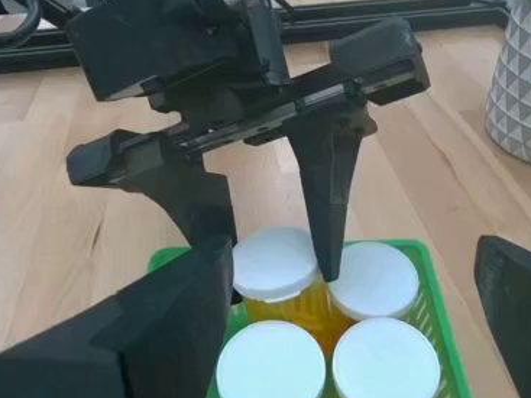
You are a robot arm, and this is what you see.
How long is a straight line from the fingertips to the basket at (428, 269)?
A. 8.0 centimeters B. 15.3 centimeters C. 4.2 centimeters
B

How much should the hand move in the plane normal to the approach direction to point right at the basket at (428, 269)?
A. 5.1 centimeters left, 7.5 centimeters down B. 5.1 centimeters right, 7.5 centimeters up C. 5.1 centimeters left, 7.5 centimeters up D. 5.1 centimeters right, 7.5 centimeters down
D

